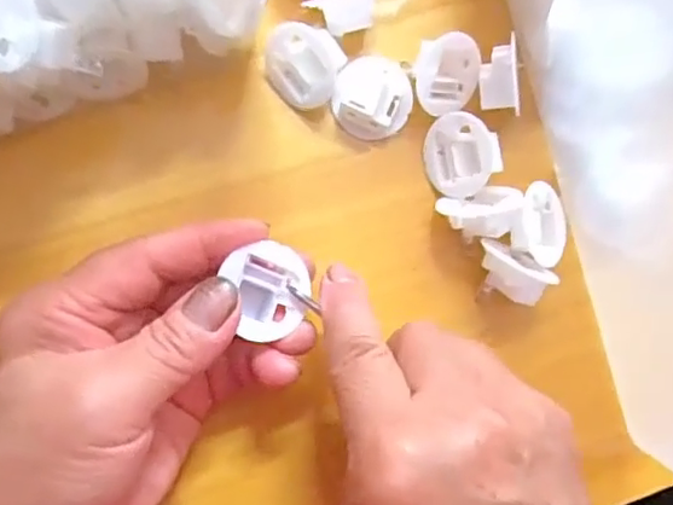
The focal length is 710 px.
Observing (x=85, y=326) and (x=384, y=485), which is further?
(x=85, y=326)

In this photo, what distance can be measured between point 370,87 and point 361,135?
0.020 m

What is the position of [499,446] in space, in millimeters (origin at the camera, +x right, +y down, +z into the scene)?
(45, 54, 196)

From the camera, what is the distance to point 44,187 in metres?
0.270

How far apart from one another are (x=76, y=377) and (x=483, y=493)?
11.9cm

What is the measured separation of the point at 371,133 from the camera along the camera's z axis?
28.9 cm

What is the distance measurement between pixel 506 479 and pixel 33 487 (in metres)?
0.133

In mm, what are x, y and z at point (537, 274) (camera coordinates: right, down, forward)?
(77, 9, 272)

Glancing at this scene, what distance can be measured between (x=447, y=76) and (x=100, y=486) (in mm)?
202

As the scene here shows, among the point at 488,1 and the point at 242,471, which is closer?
the point at 242,471

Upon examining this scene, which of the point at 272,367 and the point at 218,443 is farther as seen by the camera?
the point at 218,443

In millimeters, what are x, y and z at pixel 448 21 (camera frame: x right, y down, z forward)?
(48, -99, 303)

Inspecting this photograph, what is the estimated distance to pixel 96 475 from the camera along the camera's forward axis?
20.3 cm

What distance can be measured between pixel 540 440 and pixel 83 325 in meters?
0.142

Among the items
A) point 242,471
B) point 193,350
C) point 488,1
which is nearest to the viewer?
point 193,350

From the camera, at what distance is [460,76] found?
290 mm

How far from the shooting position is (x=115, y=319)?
22.6cm

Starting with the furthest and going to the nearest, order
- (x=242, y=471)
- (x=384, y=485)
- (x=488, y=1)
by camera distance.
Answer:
(x=488, y=1), (x=242, y=471), (x=384, y=485)

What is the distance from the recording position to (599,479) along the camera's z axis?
286mm

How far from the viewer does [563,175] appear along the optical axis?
29.3 centimetres

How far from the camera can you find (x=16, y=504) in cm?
19.9

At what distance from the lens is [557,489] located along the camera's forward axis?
0.677ft

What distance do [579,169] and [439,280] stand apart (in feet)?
0.240
